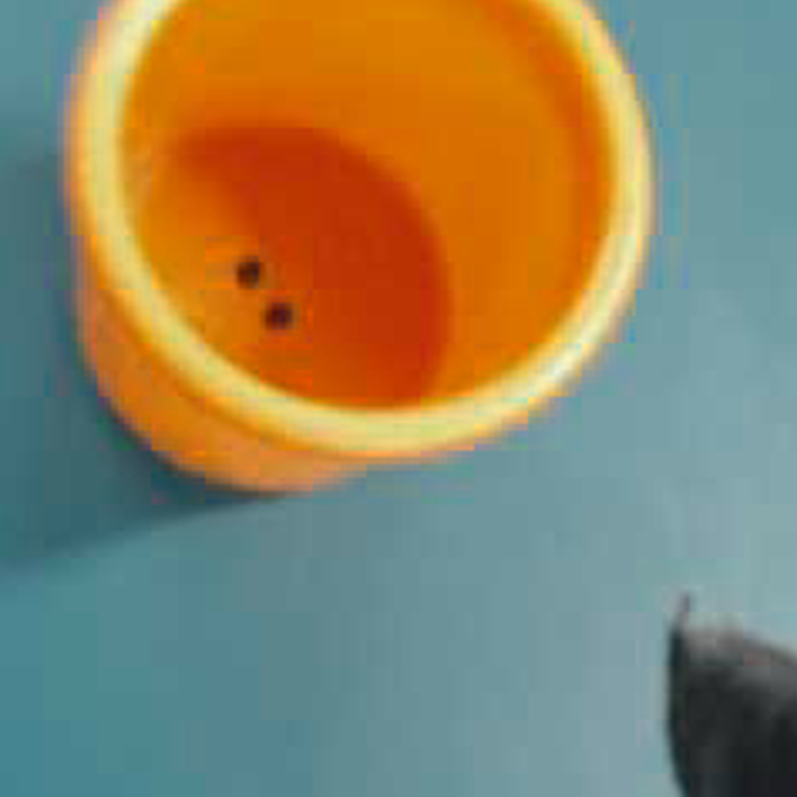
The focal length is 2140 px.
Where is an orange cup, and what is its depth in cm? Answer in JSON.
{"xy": [361, 193], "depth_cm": 27.5}
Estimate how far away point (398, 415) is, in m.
0.211
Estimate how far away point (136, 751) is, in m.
0.263
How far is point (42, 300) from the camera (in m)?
0.269
